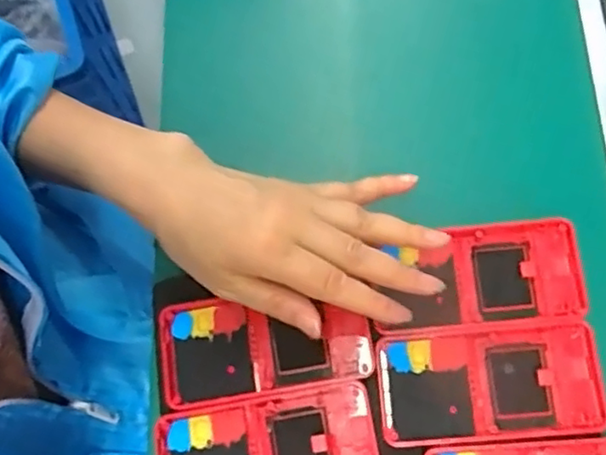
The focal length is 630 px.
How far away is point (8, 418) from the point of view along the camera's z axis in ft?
1.05

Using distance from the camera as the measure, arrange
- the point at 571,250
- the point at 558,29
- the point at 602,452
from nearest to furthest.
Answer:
the point at 602,452
the point at 571,250
the point at 558,29

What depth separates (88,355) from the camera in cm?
40.4

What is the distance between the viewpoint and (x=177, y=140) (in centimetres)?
38.4

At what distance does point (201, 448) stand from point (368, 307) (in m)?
0.13

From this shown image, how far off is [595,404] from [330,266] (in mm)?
169

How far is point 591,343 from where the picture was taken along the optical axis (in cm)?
34.7

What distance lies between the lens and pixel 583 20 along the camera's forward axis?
1.552ft

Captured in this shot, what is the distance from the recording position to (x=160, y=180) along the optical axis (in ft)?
1.16

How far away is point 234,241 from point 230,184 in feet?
0.12

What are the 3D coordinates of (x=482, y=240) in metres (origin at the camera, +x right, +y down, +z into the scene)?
(0.108, 0.008, 0.375)

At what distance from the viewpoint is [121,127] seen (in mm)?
389

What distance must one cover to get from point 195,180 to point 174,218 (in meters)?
0.03

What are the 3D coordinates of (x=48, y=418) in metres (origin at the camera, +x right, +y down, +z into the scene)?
(-0.141, 0.106, 0.350)

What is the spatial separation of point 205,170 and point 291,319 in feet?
0.33

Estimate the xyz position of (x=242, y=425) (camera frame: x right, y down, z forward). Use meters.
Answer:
(-0.035, 0.113, 0.356)

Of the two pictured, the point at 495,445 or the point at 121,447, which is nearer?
the point at 495,445

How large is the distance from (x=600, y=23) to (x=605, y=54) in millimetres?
25

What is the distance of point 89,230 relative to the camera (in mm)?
473

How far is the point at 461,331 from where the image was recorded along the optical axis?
35.5 centimetres

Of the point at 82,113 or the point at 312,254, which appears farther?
the point at 82,113

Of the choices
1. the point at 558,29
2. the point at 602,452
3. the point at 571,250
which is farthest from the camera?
the point at 558,29

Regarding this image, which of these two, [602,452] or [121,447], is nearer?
[602,452]
